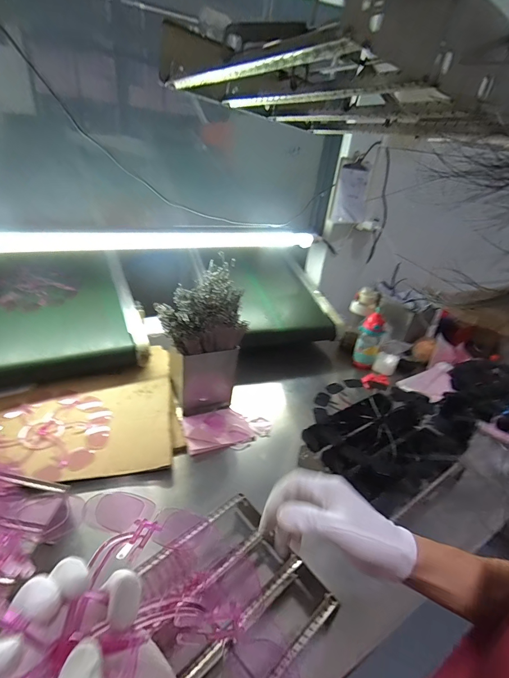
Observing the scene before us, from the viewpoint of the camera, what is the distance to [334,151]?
1.141 meters

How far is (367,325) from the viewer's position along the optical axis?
1.175m

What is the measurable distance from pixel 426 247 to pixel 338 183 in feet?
1.292

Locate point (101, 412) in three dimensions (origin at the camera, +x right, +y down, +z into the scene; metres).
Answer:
(-0.397, 0.192, 0.859)

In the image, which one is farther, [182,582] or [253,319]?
[253,319]

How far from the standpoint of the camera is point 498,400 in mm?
1068

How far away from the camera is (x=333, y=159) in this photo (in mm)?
1166

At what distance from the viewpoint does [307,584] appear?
1.894 ft

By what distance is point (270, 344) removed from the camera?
1.191m

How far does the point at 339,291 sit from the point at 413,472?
906 mm

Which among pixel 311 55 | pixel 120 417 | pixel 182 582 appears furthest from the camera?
pixel 120 417

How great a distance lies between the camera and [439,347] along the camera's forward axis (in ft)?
4.088

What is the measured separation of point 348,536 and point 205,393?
0.669 m

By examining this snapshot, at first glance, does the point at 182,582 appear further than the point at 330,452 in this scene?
No

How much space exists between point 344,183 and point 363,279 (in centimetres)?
39.9

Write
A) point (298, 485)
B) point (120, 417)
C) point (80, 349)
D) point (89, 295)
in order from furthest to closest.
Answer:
point (89, 295) → point (80, 349) → point (120, 417) → point (298, 485)

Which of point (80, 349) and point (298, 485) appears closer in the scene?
point (298, 485)

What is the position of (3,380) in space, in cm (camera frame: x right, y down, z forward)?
(-64.9, 10.7, 85.3)

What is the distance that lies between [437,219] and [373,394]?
1.879ft

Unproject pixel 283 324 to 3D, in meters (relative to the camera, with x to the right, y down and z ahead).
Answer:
(0.106, -0.051, 1.182)

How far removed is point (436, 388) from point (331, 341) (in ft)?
1.265

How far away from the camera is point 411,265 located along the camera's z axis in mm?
1250

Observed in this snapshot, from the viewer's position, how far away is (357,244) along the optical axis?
1.373 metres
